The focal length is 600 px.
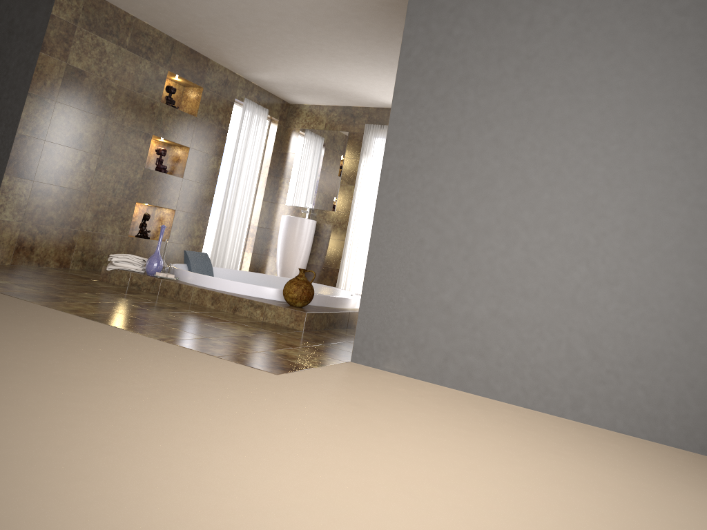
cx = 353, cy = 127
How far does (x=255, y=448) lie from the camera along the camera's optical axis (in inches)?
63.9

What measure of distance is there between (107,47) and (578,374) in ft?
16.1

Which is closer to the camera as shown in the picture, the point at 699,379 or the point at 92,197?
the point at 699,379

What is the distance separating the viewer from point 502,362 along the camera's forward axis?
2.86 metres

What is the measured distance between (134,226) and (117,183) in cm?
80

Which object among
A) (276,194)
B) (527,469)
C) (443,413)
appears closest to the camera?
(527,469)

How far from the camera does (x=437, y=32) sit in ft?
11.4

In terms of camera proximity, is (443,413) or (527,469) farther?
(443,413)

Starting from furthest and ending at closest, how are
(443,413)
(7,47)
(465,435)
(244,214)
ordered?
(244,214) > (7,47) > (443,413) > (465,435)

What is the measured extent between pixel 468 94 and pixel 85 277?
3.63 meters

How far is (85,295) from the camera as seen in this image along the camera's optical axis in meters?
3.95

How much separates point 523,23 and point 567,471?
2.17 meters

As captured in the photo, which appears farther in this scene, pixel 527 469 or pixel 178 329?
pixel 178 329

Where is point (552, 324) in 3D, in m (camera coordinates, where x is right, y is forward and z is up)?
(0.94, 2.81, -0.93)

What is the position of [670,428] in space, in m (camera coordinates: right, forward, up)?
(1.33, 2.51, -1.26)

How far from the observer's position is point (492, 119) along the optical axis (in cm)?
320

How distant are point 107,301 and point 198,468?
2751mm

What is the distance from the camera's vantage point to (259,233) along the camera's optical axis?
8058 mm

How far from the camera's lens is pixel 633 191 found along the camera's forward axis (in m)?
2.81

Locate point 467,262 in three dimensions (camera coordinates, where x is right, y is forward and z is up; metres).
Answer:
(0.59, 3.06, -0.69)

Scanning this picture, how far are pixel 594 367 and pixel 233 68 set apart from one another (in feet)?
18.1

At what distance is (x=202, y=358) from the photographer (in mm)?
2645

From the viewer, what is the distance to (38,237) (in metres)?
5.18
